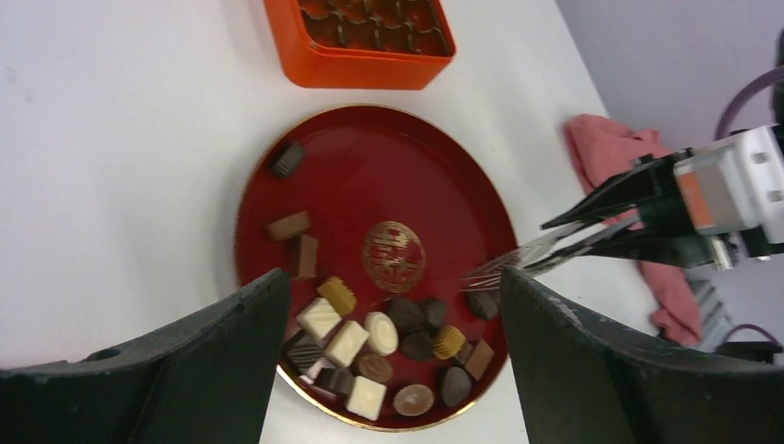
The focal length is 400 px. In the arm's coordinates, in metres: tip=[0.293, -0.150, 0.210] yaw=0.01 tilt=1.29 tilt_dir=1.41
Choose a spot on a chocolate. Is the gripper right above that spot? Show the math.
Chocolate: pixel (415, 398)
Spot straight below the gripper: (267, 326)
Error right in the image ≈ 0.126 m
Error up in the image ≈ -0.054 m
Image right, in the arm's axes = (cos(yaw), sin(yaw)) = (cos(0.01), sin(0.01)) = (1.000, 0.010)
Image up, in the arm's axes = (-sin(yaw), cos(yaw)) = (-0.010, 1.000)
Move = error right × image right + error up × image up = 0.126 × (1.000, 0.010) + (-0.054) × (-0.010, 1.000) = (0.127, -0.053) m
Target = tip + move = (0.293, -0.150) + (0.127, -0.053) = (0.420, -0.203) m
Length of the move = √(0.127² + (-0.053)²) = 0.138 m
Lined up (within 0.02 m)? 0.138 ≥ 0.02, so no
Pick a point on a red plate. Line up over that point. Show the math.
Red plate: pixel (385, 175)
Spot straight below the gripper: (267, 326)
Error right in the image ≈ 0.101 m
Error up in the image ≈ 0.156 m
Image right, in the arm's axes = (cos(yaw), sin(yaw)) = (cos(0.01), sin(0.01)) = (1.000, 0.010)
Image up, in the arm's axes = (-sin(yaw), cos(yaw)) = (-0.010, 1.000)
Move = error right × image right + error up × image up = 0.101 × (1.000, 0.010) + 0.156 × (-0.010, 1.000) = (0.099, 0.157) m
Target = tip + move = (0.293, -0.150) + (0.099, 0.157) = (0.392, 0.007) m
Length of the move = √(0.099² + 0.157²) = 0.186 m
Already lined up (within 0.02 m)? 0.186 ≥ 0.02, so no
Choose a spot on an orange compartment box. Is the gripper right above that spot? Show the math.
Orange compartment box: pixel (355, 43)
Spot straight below the gripper: (267, 326)
Error right in the image ≈ 0.045 m
Error up in the image ≈ 0.267 m
Image right, in the arm's axes = (cos(yaw), sin(yaw)) = (cos(0.01), sin(0.01)) = (1.000, 0.010)
Image up, in the arm's axes = (-sin(yaw), cos(yaw)) = (-0.010, 1.000)
Move = error right × image right + error up × image up = 0.045 × (1.000, 0.010) + 0.267 × (-0.010, 1.000) = (0.042, 0.267) m
Target = tip + move = (0.293, -0.150) + (0.042, 0.267) = (0.335, 0.117) m
Length of the move = √(0.042² + 0.267²) = 0.270 m
Lined up (within 0.02 m)? 0.270 ≥ 0.02, so no
